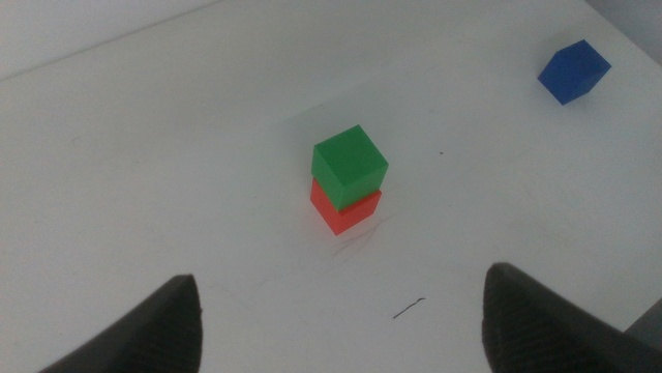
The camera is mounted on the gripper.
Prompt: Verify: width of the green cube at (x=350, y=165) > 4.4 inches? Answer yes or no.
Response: no

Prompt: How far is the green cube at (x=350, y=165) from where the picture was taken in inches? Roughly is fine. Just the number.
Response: 16

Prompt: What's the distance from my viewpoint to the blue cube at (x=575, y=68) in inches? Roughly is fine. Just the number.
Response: 22

